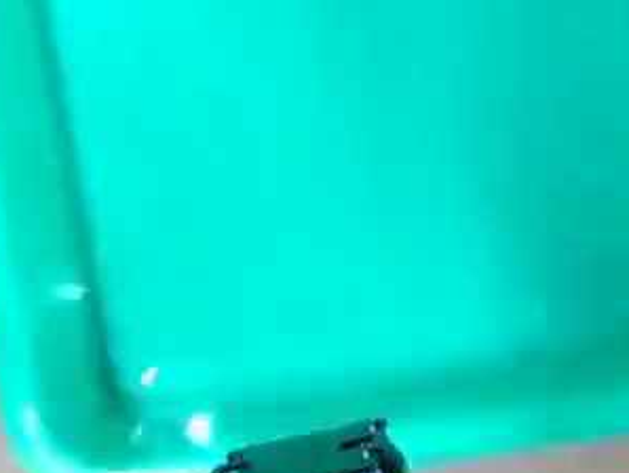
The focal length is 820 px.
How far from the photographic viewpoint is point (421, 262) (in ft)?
0.914

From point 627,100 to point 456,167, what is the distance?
0.060 m

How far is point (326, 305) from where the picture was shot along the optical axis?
284mm

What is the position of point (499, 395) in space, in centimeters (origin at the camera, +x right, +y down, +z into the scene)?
(5.9, 5.1, 25.6)

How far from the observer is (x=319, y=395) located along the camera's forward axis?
0.930ft

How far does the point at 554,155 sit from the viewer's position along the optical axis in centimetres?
27.1

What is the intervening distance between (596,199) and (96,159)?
17.5 centimetres

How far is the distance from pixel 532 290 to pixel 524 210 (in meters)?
0.027

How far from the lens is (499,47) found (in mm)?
276

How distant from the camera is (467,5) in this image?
0.278m

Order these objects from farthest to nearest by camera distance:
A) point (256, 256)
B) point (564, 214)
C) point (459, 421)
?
point (256, 256)
point (564, 214)
point (459, 421)

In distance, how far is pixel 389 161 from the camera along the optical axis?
0.925 ft

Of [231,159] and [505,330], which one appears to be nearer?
[505,330]

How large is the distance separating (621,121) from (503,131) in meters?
0.039

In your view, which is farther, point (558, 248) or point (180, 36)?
point (180, 36)

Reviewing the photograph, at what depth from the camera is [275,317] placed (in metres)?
0.288

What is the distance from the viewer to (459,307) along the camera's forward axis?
27.5 cm

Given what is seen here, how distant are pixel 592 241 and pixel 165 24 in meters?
0.166

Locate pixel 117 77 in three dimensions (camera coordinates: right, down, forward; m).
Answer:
(-0.069, -0.056, 0.302)

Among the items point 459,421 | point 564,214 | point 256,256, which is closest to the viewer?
point 459,421

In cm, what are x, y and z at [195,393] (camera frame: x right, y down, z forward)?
(-4.2, 5.6, 29.2)

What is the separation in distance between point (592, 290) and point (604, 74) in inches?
2.81

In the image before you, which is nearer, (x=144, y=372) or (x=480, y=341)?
(x=480, y=341)
